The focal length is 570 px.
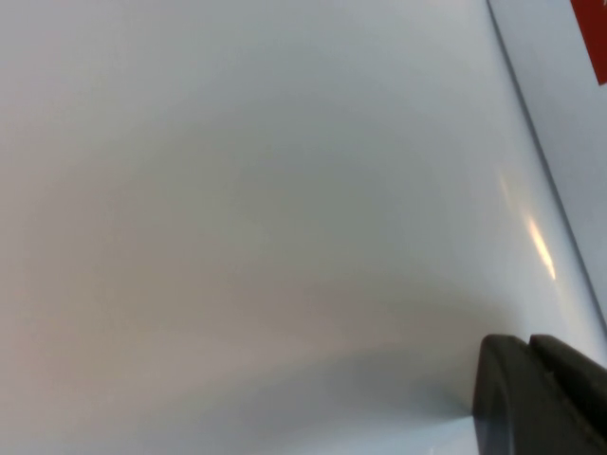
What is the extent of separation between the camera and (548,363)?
9.8 cm

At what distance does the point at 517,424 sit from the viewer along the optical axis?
0.261ft

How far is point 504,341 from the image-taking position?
4.22 inches

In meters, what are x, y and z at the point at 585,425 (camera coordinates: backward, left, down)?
(-0.079, -0.039, 0.026)

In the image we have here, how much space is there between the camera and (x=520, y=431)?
78mm

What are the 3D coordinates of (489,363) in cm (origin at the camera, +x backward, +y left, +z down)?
(-10.5, -3.5, 2.3)

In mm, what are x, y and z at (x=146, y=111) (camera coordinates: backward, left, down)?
(-121, 32, -26)

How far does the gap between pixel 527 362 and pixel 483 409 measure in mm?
17

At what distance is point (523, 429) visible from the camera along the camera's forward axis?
78 millimetres

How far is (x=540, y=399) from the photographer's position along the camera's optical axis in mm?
85

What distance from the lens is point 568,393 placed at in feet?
0.299

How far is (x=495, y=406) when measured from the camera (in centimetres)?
9.9

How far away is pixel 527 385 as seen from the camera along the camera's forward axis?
0.293ft
